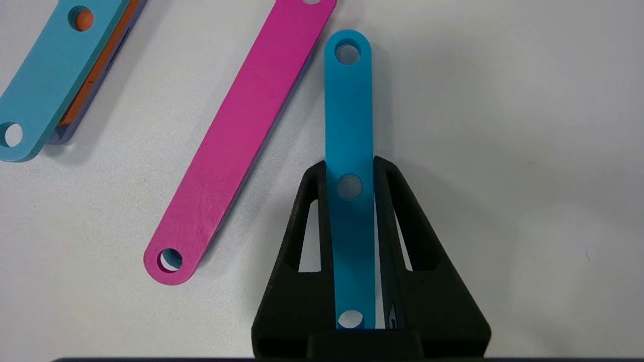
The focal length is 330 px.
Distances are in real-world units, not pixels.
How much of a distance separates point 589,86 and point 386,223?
4.32 inches

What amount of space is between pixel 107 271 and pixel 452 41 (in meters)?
0.169

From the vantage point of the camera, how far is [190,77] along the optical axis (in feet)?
0.435

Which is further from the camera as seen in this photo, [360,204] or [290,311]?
[360,204]

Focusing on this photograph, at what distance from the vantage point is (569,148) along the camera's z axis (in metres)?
0.134

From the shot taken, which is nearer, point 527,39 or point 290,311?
point 290,311

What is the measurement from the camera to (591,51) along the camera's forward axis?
0.133 metres

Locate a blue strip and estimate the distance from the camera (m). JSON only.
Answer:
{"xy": [349, 166], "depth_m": 0.124}

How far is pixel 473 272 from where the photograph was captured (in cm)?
13.3

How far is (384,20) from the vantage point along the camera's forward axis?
132 mm

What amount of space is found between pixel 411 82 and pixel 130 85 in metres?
0.115

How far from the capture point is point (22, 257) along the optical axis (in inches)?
5.23

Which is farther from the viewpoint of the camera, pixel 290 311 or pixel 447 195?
pixel 447 195

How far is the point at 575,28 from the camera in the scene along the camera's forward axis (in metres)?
0.133

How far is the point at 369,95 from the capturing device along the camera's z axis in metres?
0.124

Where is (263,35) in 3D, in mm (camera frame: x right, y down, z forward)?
(-22, -55, 120)

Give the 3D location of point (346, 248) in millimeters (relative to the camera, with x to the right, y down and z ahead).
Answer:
(9, 24, 125)

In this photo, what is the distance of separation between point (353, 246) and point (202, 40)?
0.102 m
